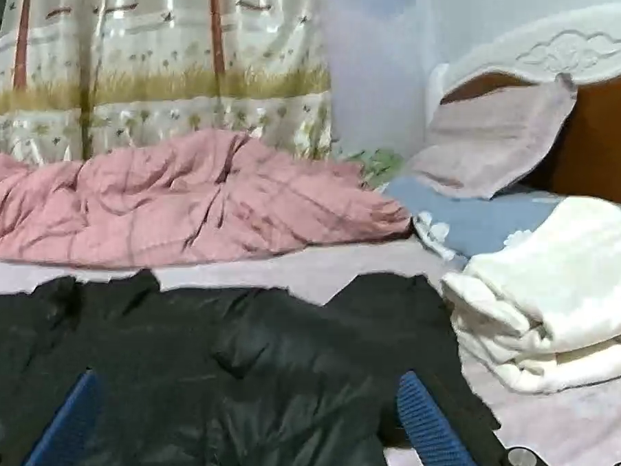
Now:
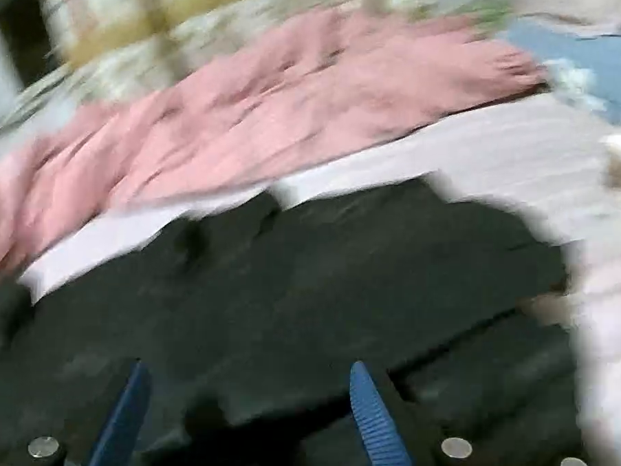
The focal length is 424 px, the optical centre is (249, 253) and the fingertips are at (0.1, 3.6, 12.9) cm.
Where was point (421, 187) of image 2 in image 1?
[285, 293]
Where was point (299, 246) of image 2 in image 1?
[167, 324]
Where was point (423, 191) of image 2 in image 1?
[289, 296]
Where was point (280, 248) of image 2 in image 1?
[147, 323]
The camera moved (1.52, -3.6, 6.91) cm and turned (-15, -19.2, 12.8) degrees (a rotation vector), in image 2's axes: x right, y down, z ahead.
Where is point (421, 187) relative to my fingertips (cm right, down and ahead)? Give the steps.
Same point in image 1: (285, 293)
Lens distortion: too large to triangulate
Estimated depth ≈ 33.6 cm
Right of the camera ≈ 14.6 cm
Down from the camera ≈ -5.6 cm
Offset = (right, down, depth) − fingertips = (14.6, -5.6, 33.6) − (0.1, 3.6, 12.9) = (14.5, -9.2, 20.7) cm
Between the fingers? no
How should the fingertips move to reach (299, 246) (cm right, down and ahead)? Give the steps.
Same point in image 1: (167, 324)
Lens distortion: small
Corrected for the turn = (167, 324) rotated by (15, 19.2, -12.8) degrees = (315, 212)
Parallax in y = 212 − 246 = -34 px
Pixels from centre = 212 − 253 = -41 px
Depth = (focal length × move down − pixels from centre × move ahead) ÷ parallax = (424 × (-3.6) − (-41) × 6.91) ÷ (-34) = (-1526.4 − (-283.31)) ÷ (-34) = -1243.09 ÷ (-34) = 36.6 cm
Right of the camera = (x − centre x) × depth ÷ focal length = (299 − 249) × 36.6 ÷ 424 = 4.3 cm
Down from the camera = (y − centre y) × depth ÷ focal length = (246 − 253) × 36.6 ÷ 424 = -0.6 cm
Offset = (right, down, depth) − fingertips = (4.3, -0.6, 36.6) − (0.1, 3.6, 12.9) = (4.2, -4.2, 23.7) cm
Between the fingers? no
